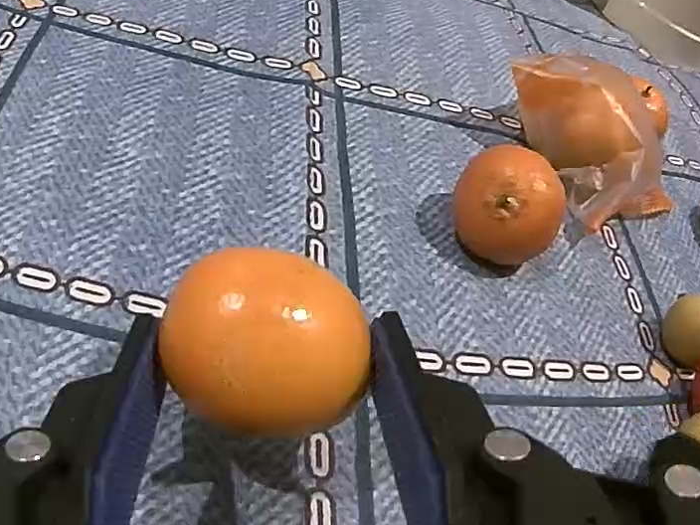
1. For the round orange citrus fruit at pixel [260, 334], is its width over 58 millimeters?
no
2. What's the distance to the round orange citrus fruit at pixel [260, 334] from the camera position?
102 millimeters
